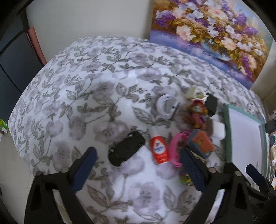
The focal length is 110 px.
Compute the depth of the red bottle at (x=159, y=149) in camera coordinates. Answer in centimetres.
18.3 centimetres
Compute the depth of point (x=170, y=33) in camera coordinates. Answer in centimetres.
33.2 centimetres
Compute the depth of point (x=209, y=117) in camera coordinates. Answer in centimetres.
23.4 centimetres
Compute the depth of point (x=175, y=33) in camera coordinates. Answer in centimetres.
32.1 centimetres
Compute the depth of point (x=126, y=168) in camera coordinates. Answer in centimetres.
18.4 centimetres
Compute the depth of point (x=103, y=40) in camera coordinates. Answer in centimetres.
41.9 centimetres
